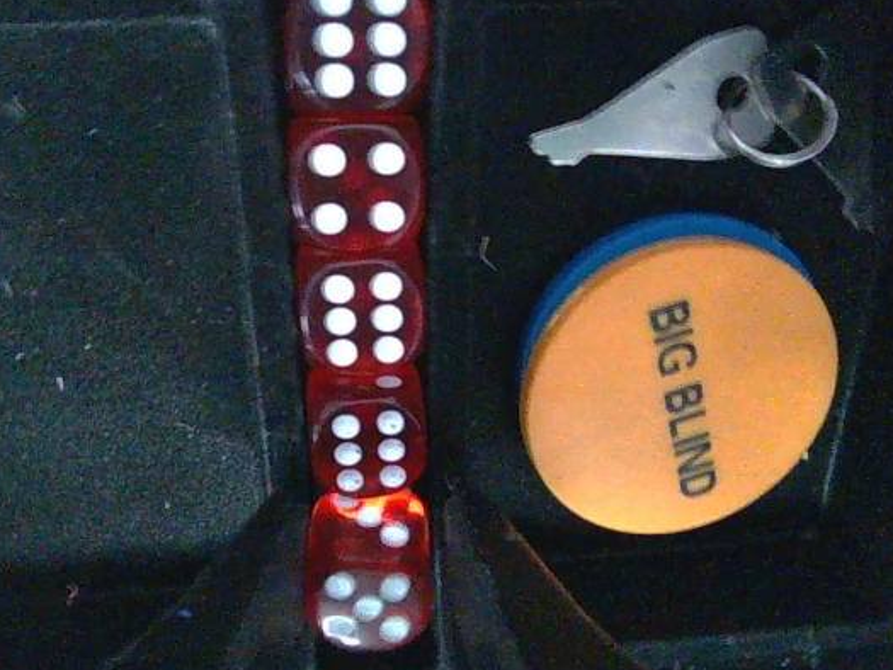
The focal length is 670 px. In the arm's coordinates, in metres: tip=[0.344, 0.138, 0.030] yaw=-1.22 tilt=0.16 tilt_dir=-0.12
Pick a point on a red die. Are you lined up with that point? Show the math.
Red die: pixel (368, 556)
Spot straight below the gripper: (374, 524)
Gap right in the image ≈ -0.001 m
Gap up in the image ≈ -0.003 m
Image right, in the arm's axes = (cos(yaw), sin(yaw)) = (cos(-1.22), sin(-1.22)) = (0.344, -0.939)
Image up, in the arm's axes = (-sin(yaw), cos(yaw)) = (0.939, 0.344)
Move = gap right * image right + gap up * image up = -0.001 * (0.344, -0.939) + (-0.003) * (0.939, 0.344) = (-0.003, 0.000) m
Target = tip + move = (0.344, 0.138) + (-0.003, 0.000) = (0.341, 0.138) m
Length of the move = sqrt((-0.003)^2 + 0.000^2) = 0.003 m
Lined up (within 0.02 m)? 0.003 < 0.02, so yes
